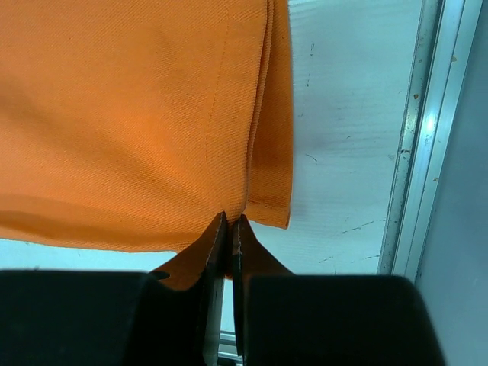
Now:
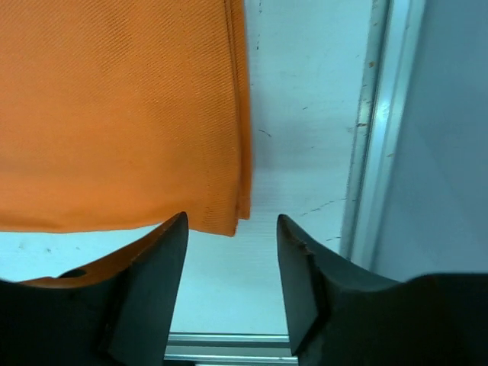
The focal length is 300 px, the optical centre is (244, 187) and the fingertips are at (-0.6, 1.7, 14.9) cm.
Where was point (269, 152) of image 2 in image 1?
[312, 174]
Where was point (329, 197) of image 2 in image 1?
[370, 217]
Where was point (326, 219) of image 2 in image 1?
[366, 238]
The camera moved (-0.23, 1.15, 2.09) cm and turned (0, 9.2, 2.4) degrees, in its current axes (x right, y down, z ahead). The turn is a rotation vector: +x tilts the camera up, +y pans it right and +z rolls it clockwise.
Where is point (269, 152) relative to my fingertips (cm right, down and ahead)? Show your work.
Same point in image 1: (312, 174)
Lens distortion: small
With the camera's turn undone = (312, 174) rotated by (0, -9.2, -2.4) degrees = (262, 173)
Disparity in y = 173 - 152 = 21 px
Pixels from centre = 173 - 187 = -14 px
Depth = (focal length * move down - pixels from centre * move ahead) / disparity = (300 * 1.15 - (-14) * 2.09) / 21 = (345 - (-29.26)) / 21 = 374.26 / 21 = 17.8 cm
Right of the camera = (x - centre x) * depth / focal length = (269 - 244) * 17.8 / 300 = 1.5 cm
Down from the camera = (y - centre y) * depth / focal length = (152 - 187) * 17.8 / 300 = -2.1 cm
Offset = (right, down, depth) - fingertips = (1.5, -2.1, 17.8) - (-0.6, 1.7, 14.9) = (2.1, -3.8, 2.9) cm
If I closed now, would that point be between the fingertips? no
